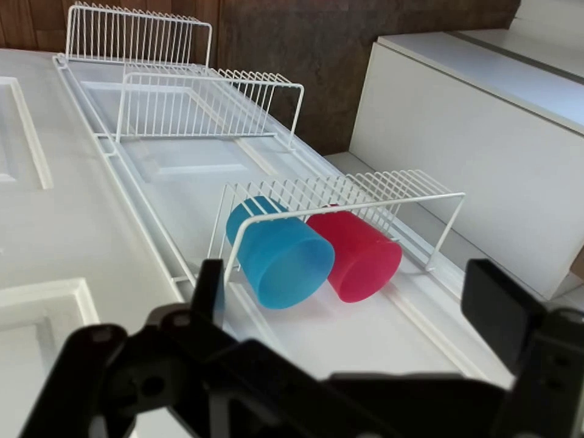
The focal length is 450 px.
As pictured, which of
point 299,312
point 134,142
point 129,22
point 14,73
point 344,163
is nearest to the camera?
point 299,312

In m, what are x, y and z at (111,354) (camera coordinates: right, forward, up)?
(-0.041, 0.098, -0.031)

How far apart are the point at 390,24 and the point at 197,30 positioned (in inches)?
23.79

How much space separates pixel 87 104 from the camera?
72.0cm

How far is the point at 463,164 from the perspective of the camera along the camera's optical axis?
1145 millimetres

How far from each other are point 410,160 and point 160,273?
0.990 meters

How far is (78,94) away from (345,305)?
1.924 feet

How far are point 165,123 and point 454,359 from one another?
556 millimetres

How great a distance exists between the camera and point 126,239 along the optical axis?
0.464m

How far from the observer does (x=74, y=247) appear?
0.436 m

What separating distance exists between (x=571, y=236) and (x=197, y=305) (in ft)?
3.408

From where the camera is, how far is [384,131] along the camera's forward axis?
1.342 meters

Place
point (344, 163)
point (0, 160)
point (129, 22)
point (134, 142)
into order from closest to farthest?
point (0, 160), point (134, 142), point (129, 22), point (344, 163)

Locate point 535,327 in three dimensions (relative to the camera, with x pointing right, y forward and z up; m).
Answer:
(0.066, 0.126, -0.030)

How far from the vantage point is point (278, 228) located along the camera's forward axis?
0.362 metres

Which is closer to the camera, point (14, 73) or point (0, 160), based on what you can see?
point (0, 160)

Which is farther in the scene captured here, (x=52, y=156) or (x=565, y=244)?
(x=565, y=244)

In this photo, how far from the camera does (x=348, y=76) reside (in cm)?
133.8

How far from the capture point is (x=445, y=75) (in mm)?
1143

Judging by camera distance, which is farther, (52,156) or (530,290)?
(530,290)

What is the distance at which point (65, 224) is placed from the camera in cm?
46.1

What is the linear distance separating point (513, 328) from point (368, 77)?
1.316 meters

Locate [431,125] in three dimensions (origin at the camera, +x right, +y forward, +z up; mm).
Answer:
(363, 1203, 247)
